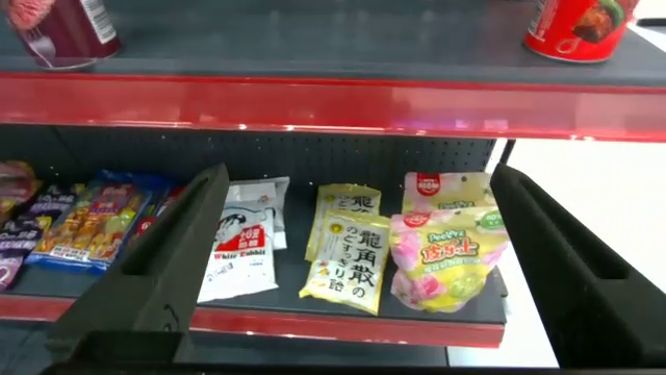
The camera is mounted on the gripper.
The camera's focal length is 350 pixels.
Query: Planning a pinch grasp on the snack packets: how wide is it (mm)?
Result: 125 millimetres
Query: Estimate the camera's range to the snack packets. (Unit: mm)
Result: 607 millimetres
